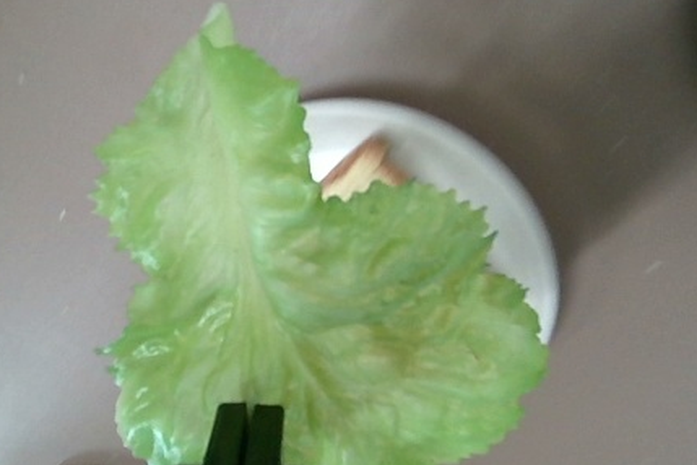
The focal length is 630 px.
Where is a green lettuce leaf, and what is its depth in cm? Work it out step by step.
Position in the image: (358, 312)
Endpoints: (106, 172), (462, 456)
Size in pixels = √((462 - 106)² + (456 - 172)²) = 455 px
Real size ≈ 12.0 cm
Depth = focal length × real size / size in pixels = 630 × 12.0 / 455 = 16.6 cm
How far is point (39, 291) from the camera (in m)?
0.441
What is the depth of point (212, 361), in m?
0.160
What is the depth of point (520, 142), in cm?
29.4
